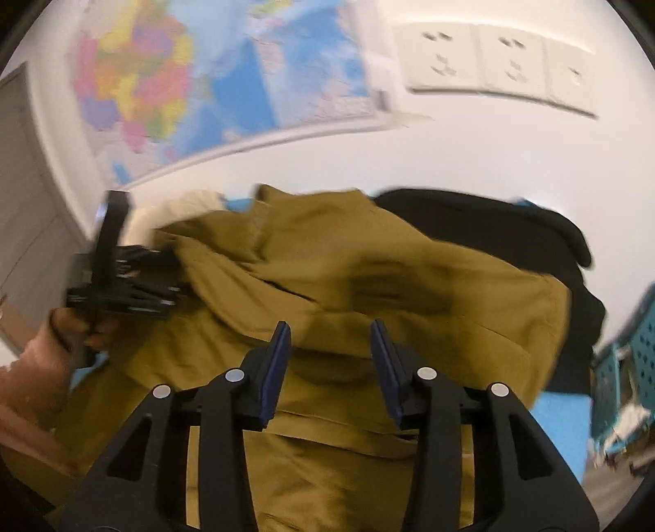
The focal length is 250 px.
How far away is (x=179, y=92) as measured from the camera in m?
0.296

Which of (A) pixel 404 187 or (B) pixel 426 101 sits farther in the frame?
(A) pixel 404 187

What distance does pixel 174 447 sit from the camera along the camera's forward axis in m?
0.047

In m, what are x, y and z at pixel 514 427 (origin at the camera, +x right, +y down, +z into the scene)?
(0.054, 0.046, 0.047)

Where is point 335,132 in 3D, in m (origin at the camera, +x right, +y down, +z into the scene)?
(0.010, -0.175, 0.296)

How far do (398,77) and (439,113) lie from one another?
0.062 meters

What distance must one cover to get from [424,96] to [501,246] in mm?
188

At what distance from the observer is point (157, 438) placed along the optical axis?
0.044 meters

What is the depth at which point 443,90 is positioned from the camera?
0.683ft

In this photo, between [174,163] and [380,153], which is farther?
[174,163]

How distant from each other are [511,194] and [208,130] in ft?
1.539

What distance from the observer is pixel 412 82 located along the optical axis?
215mm

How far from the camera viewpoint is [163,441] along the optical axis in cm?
4.3

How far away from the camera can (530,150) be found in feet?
0.687

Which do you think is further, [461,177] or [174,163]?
[174,163]

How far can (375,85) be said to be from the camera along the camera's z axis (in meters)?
0.233

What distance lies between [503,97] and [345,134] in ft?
0.679

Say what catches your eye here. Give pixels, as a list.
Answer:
- jacket (369, 287)
